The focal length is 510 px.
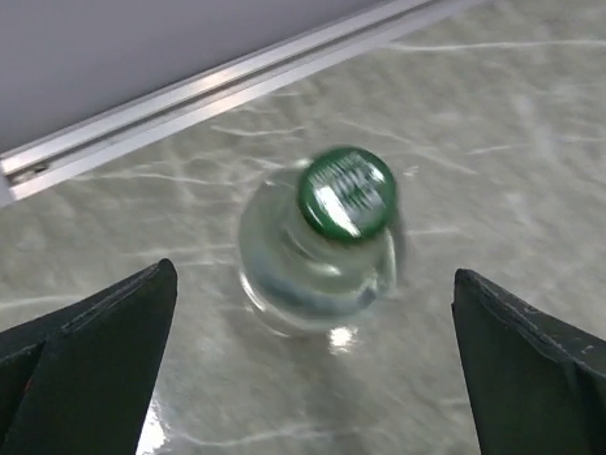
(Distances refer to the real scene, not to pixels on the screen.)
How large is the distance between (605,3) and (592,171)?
13.8 cm

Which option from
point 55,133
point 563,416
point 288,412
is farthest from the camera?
point 55,133

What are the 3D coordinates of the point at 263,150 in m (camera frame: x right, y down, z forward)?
(-0.023, -0.047, 0.311)

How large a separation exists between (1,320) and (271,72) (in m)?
0.21

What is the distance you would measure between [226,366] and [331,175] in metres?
0.18

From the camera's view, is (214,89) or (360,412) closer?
(360,412)

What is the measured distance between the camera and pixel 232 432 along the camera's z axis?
0.895 feet

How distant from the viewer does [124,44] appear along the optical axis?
0.29m

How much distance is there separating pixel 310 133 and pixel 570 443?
26.1 cm

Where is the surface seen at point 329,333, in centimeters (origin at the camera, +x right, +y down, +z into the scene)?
(1.5, 5.9, 28.9)

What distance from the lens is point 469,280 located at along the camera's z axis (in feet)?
0.43

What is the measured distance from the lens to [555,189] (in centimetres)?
32.2

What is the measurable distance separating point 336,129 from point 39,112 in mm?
179

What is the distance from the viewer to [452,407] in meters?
0.28

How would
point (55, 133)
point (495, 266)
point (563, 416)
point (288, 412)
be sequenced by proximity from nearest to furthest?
1. point (563, 416)
2. point (288, 412)
3. point (495, 266)
4. point (55, 133)

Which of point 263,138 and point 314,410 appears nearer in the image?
point 314,410

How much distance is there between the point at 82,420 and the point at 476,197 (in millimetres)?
270

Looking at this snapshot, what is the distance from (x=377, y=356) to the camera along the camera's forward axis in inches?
11.35

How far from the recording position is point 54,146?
320 mm

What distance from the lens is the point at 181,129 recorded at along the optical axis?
1.019 ft

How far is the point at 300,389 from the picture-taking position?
28.1 cm

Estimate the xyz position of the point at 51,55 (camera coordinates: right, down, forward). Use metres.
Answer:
(-0.133, -0.091, 0.275)

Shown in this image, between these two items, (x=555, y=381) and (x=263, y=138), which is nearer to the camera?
(x=555, y=381)
